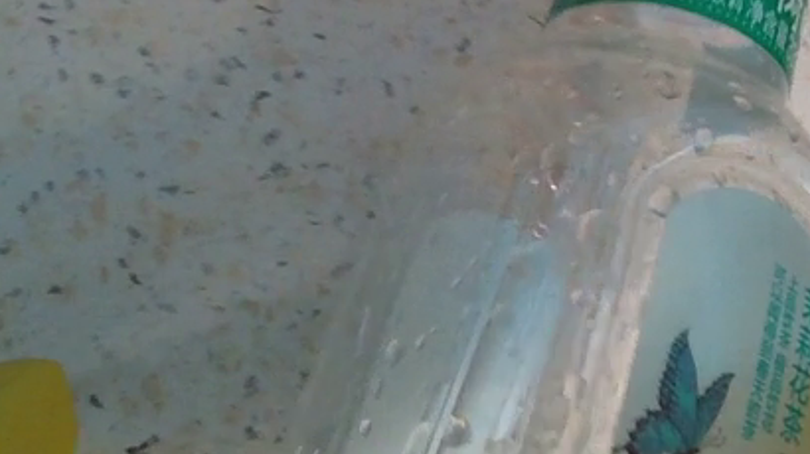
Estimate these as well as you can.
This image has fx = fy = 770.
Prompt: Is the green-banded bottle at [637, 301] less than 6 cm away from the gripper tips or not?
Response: yes

